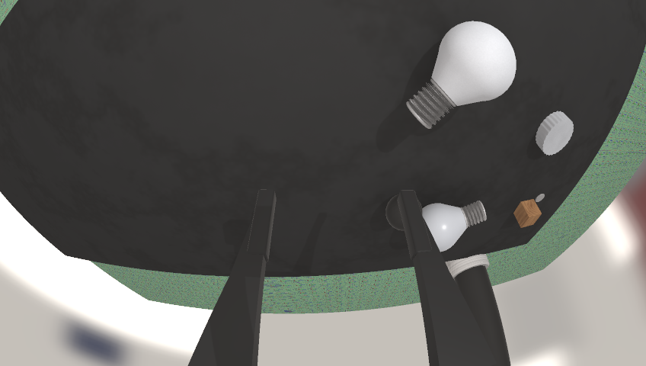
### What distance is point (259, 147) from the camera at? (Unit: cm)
21.4 centimetres

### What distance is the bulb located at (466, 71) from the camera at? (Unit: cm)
11.8 centimetres

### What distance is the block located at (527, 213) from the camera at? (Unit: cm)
27.8 centimetres

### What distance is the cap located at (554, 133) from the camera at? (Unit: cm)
18.2 centimetres

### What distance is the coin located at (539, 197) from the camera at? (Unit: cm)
28.6 centimetres

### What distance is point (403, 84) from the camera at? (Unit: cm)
17.3 centimetres

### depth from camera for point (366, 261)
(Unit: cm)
39.0 centimetres

